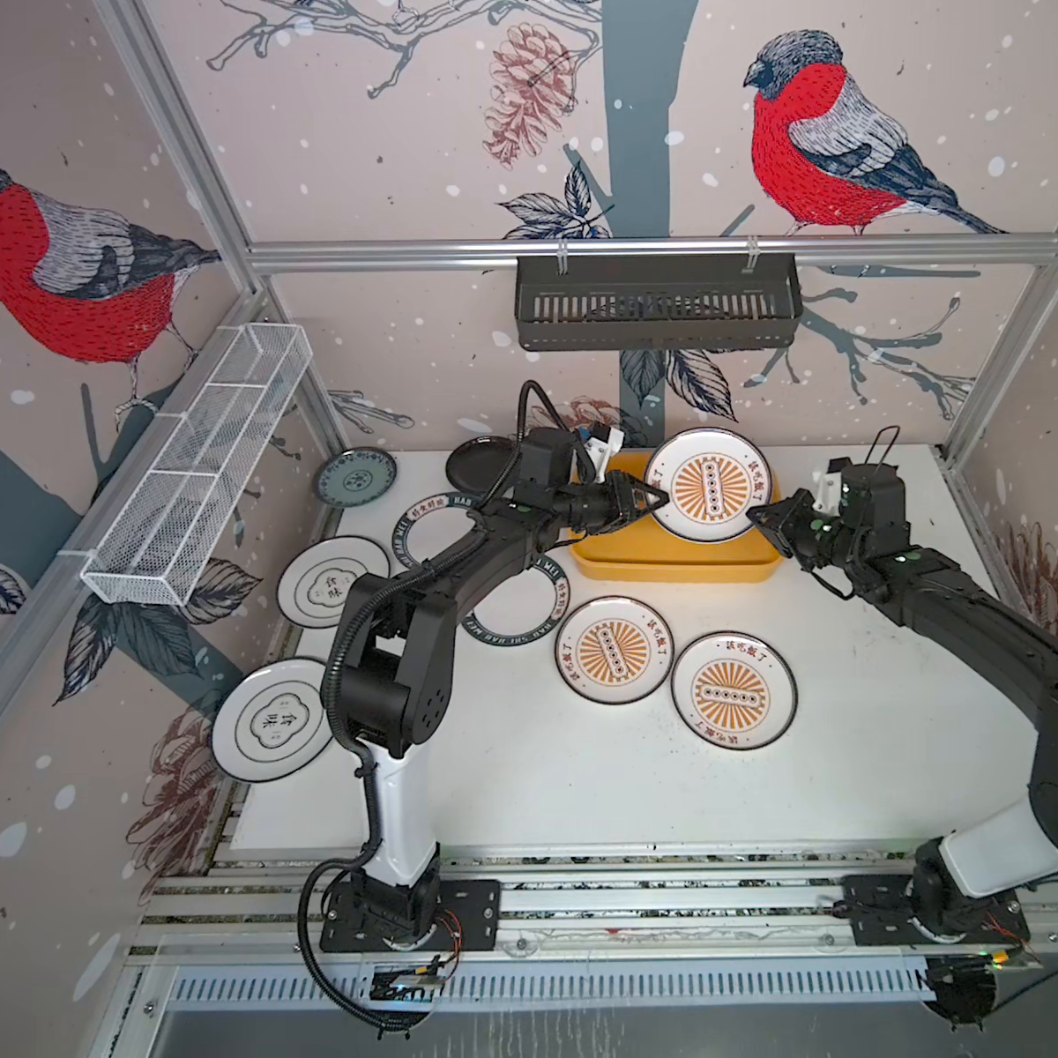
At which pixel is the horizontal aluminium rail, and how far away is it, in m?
(524, 247), 0.966 m
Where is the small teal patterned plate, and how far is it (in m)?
(358, 474), 1.203 m
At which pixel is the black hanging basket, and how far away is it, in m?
(588, 308), 1.075 m
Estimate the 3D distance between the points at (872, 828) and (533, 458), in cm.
63.2
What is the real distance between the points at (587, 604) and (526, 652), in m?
0.117
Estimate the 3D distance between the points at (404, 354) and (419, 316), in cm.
8.3
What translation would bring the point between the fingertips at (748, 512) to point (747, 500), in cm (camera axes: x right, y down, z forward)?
0.0, -1.7, 0.7
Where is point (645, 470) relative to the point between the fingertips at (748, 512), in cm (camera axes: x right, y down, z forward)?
-13.8, -6.0, 3.3
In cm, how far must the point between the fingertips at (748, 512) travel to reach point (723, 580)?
18.2
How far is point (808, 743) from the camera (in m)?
0.894
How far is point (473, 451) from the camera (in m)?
1.221
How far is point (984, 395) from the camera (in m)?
1.142
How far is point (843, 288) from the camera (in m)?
1.021
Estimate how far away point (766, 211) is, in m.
0.925
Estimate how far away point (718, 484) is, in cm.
90.4
